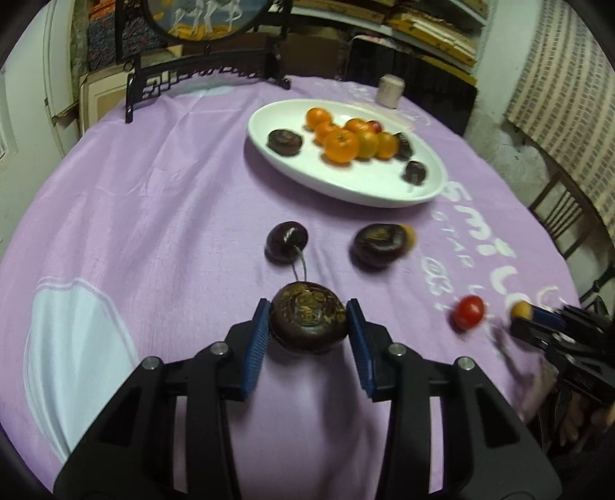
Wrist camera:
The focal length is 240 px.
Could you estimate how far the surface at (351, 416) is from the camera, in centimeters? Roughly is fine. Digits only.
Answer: 11
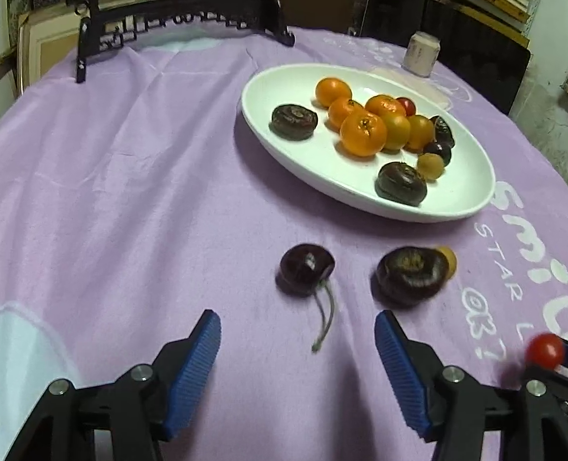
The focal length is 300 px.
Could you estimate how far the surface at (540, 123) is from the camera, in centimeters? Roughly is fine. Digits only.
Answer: 111
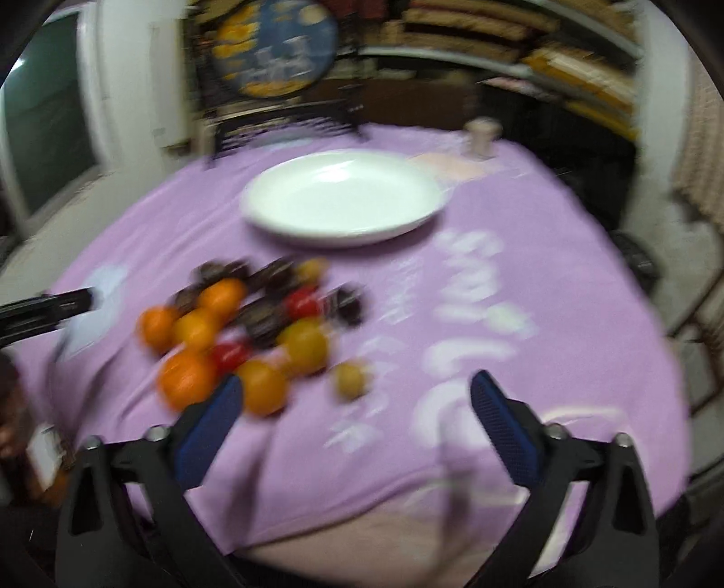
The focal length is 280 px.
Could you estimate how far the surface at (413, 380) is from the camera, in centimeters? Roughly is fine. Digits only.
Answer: 18
